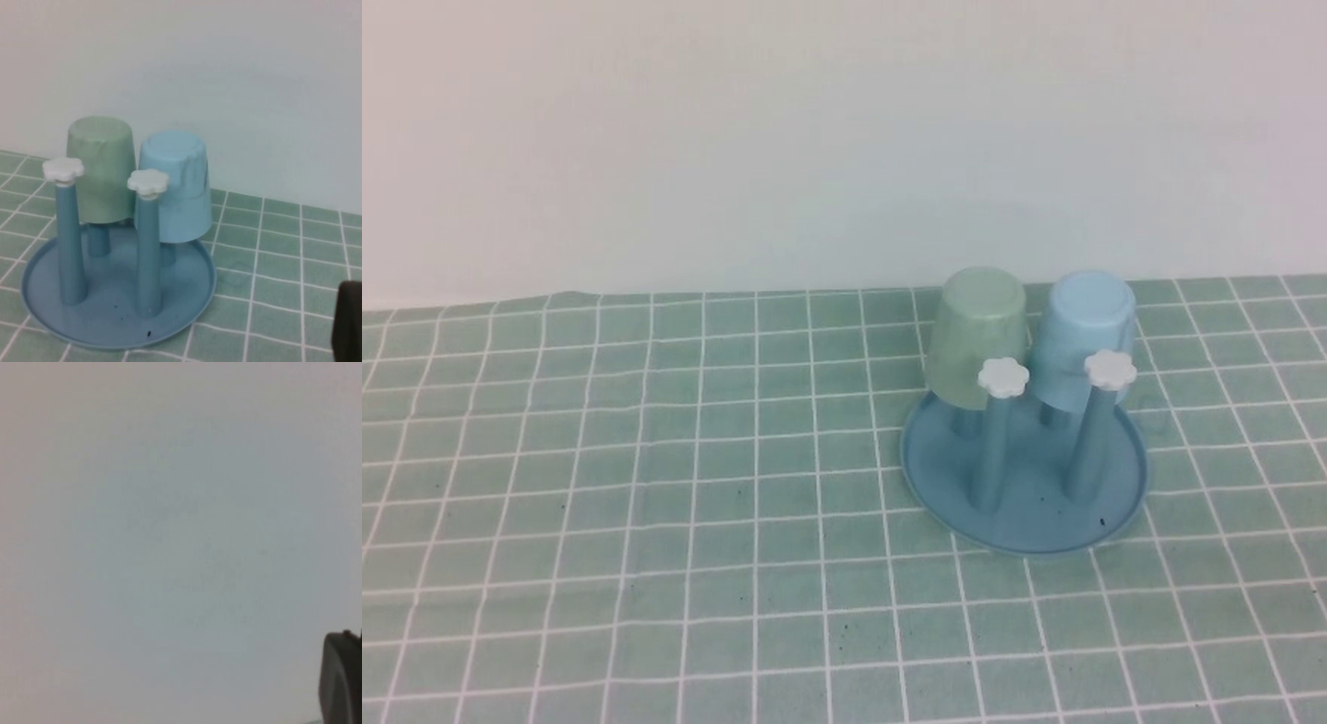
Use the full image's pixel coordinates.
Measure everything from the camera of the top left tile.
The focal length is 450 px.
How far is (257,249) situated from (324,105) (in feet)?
0.494

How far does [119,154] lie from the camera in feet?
1.112

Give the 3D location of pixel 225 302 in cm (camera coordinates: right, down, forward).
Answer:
(3.6, 9.7, 36.0)

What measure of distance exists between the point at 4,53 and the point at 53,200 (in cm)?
16.8

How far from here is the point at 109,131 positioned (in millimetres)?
342

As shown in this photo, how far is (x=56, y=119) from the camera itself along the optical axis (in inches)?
20.12

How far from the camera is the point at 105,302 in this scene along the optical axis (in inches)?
13.76

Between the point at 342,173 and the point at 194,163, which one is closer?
the point at 194,163

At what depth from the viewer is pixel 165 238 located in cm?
34.1

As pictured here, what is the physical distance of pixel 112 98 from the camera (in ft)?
1.586

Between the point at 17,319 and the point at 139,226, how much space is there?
4.60 inches

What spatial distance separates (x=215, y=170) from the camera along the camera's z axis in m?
0.493

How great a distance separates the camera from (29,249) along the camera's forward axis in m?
0.397

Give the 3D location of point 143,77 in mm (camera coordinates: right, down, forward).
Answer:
(-38, -105, 463)

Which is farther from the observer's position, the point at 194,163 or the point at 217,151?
the point at 217,151

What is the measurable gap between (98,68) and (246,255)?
23.9 centimetres

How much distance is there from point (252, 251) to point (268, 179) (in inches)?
3.93

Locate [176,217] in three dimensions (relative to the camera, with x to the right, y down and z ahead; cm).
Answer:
(-0.4, 2.7, 33.6)

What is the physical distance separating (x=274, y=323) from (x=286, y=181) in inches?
6.91

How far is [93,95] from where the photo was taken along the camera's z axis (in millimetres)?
487

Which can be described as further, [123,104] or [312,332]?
[123,104]
